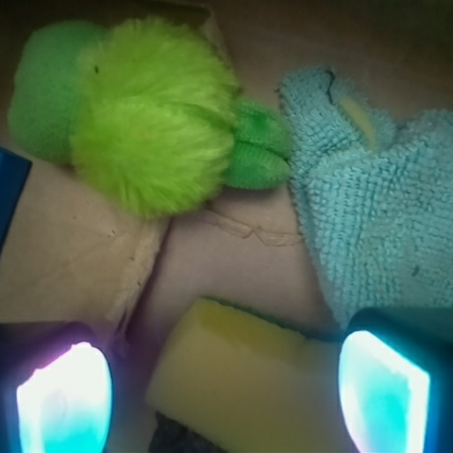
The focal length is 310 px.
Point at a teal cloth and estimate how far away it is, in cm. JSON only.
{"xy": [411, 221], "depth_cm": 8.4}
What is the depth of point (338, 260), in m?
0.084
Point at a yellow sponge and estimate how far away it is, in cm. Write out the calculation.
Pixel: (243, 379)
Edges: (161, 355), (341, 418)
Size in the image = √((341 - 161)² + (418 - 355)²) = 191 px
True size ≈ 5.0 cm
Depth = focal length × true size / size in the image = 310 × 5.0 / 191 = 8.1 cm
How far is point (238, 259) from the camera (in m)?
0.104
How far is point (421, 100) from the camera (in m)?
0.095
